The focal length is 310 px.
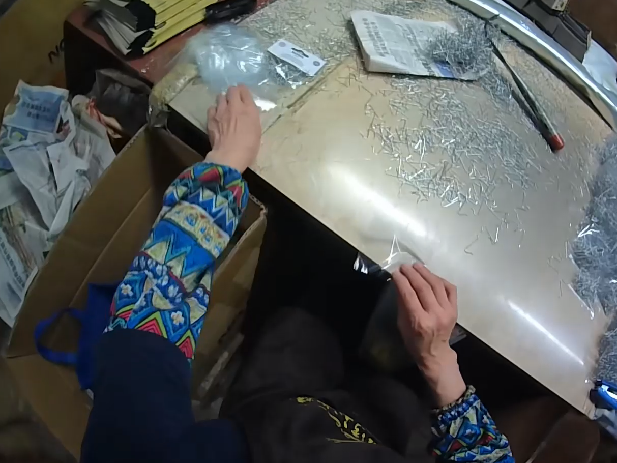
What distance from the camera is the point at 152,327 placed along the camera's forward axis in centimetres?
24.3

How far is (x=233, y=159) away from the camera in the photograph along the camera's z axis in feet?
1.27

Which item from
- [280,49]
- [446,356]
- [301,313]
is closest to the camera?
[446,356]

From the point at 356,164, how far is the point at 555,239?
1.234 ft

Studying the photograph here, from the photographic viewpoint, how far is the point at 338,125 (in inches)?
18.56

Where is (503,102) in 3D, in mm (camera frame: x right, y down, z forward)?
(387, -257, 496)

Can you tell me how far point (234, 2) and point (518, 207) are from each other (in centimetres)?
70.3

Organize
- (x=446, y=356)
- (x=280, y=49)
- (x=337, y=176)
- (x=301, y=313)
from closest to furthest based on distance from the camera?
(x=446, y=356)
(x=337, y=176)
(x=280, y=49)
(x=301, y=313)

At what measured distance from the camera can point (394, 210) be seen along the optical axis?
0.43 m

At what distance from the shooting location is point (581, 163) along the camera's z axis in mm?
465

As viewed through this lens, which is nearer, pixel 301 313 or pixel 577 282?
pixel 577 282

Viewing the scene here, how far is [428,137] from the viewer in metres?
0.47

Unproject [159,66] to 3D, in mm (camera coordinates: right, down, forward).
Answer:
(-309, -330, 521)

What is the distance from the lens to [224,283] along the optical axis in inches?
20.12

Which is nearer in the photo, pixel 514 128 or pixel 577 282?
pixel 577 282

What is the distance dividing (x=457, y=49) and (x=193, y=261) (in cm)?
58.6

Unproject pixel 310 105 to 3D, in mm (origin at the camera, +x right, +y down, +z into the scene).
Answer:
(1, -205, 484)

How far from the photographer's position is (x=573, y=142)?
0.48m

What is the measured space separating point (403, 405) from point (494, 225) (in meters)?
0.39

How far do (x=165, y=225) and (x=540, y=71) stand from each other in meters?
0.85

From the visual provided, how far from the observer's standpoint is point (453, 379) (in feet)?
1.20

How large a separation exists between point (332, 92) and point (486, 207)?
12.44 inches
